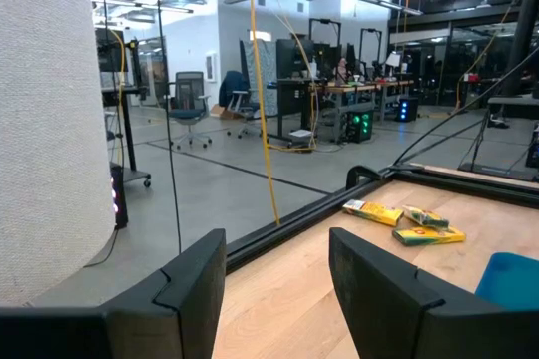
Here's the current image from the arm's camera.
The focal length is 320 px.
The along-axis distance from the fingertips to the textured white cylinder near (19, 213) works out to 2.2 centimeters.
The off-center distance of the textured white cylinder near (19, 213) from the gripper centerline is 10.3 centimeters to the left.
